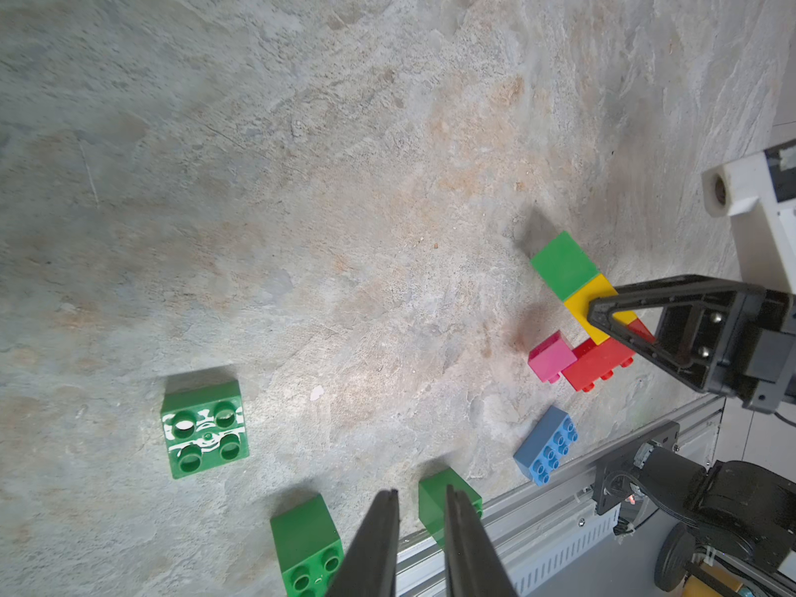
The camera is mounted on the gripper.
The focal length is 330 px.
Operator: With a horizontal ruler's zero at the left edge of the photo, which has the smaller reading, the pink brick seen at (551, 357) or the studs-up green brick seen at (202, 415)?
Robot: The studs-up green brick
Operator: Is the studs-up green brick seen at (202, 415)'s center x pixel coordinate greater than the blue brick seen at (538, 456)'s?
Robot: No
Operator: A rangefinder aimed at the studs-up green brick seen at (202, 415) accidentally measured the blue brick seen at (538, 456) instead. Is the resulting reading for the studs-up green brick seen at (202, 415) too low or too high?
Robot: Too high
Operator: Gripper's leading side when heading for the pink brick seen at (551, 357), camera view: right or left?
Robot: Right
